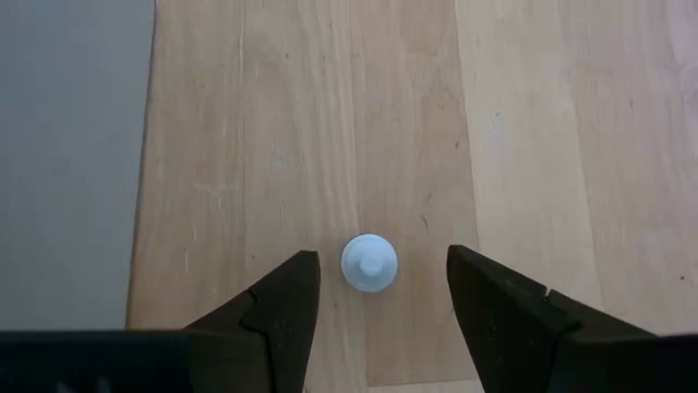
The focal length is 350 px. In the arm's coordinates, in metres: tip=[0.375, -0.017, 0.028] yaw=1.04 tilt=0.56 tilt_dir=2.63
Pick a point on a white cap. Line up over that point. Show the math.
White cap: at (369, 257)
Where the gripper would land: (384, 260)
Offset right in the image ≈ -0.005 m
Offset up in the image ≈ 0.001 m
Image right, in the arm's axes = (cos(yaw), sin(yaw)) = (cos(1.04), sin(1.04)) = (0.506, 0.862)
Image up, in the arm's axes = (-sin(yaw), cos(yaw)) = (-0.862, 0.506)
Move = offset right · image right + offset up · image up = -0.005 · (0.506, 0.862) + 0.001 · (-0.862, 0.506) = (-0.003, -0.004) m
Target = tip + move = (0.375, -0.017) + (-0.003, -0.004) = (0.372, -0.021) m
Distance to move = √((-0.003)² + (-0.004)²) = 0.005 m
Lined up already (within 0.02 m)? 0.005 < 0.02, so yes
